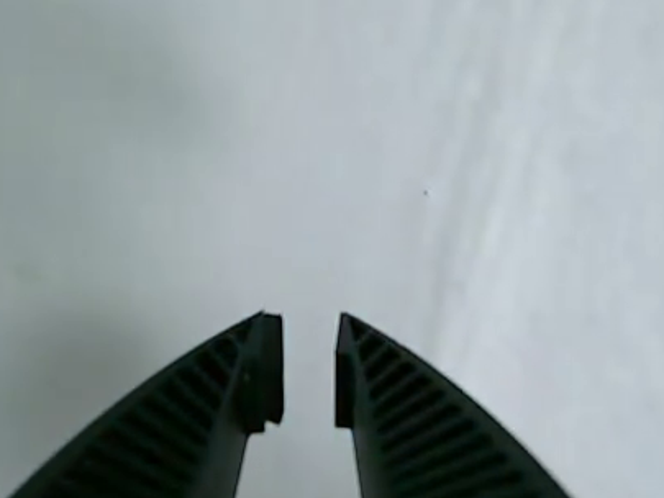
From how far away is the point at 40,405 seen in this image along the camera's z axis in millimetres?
198

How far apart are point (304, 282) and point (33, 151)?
0.075m

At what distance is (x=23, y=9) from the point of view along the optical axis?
6.86 inches

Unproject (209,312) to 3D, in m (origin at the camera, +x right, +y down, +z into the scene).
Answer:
(-0.031, 0.016, 0.187)

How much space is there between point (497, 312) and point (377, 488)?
9.2 cm

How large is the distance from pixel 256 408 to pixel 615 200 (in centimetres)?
9.9

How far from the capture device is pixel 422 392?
0.115 meters

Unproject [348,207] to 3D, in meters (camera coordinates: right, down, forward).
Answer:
(0.004, -0.010, 0.178)

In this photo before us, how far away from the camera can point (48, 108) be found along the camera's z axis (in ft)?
0.588

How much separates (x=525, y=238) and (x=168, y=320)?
91mm

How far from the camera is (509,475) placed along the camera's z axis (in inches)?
3.78

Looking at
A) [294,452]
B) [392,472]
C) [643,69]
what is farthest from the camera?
[294,452]

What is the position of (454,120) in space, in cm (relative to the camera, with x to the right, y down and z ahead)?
(2.8, -3.0, 17.1)

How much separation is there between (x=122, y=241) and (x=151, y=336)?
0.026 m

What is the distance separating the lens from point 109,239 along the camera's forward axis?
18.6 centimetres

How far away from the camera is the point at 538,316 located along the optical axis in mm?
180

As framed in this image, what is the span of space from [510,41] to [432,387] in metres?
0.088

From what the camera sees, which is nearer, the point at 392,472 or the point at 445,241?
the point at 392,472

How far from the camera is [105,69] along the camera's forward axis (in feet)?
0.577

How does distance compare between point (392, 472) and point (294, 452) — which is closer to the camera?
point (392, 472)

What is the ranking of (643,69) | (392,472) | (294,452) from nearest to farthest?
(392,472) → (643,69) → (294,452)

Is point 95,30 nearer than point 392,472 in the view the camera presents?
No

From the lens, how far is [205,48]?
0.566 feet
